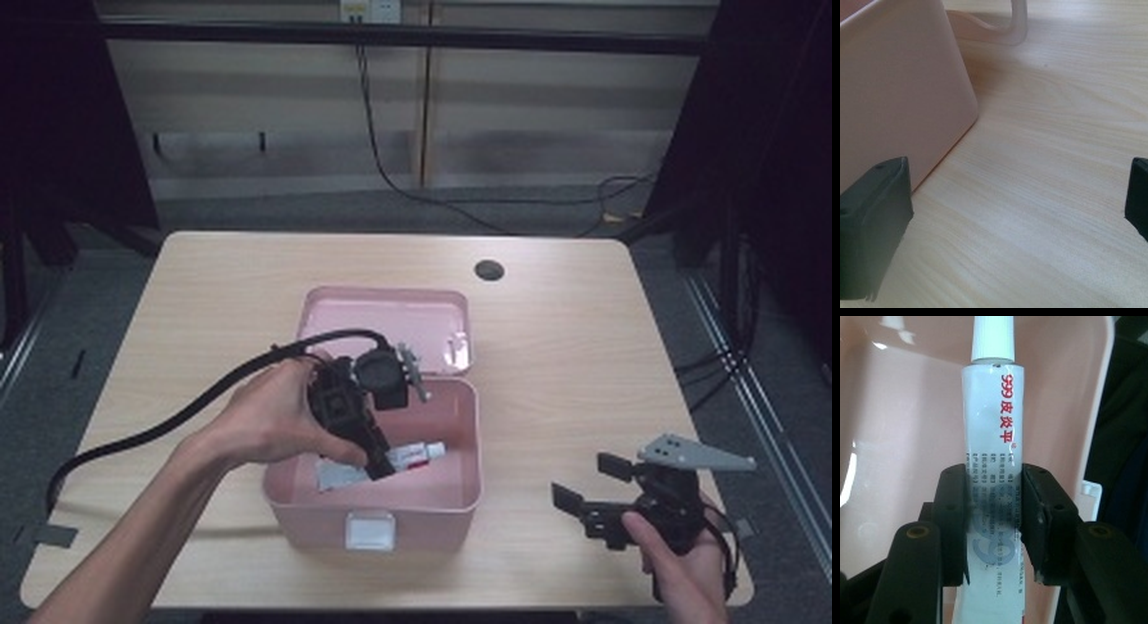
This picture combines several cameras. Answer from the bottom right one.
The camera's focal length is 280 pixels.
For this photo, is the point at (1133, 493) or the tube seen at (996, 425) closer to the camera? The tube seen at (996, 425) sits closer.
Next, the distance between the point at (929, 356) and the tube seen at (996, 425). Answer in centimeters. About 16.5 cm, straight-line.
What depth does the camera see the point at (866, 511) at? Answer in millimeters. That's 218 mm.
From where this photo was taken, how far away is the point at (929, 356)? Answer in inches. Estimated at 8.9 in.
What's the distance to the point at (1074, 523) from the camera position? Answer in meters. 0.077 m from the camera.
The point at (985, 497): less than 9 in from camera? yes
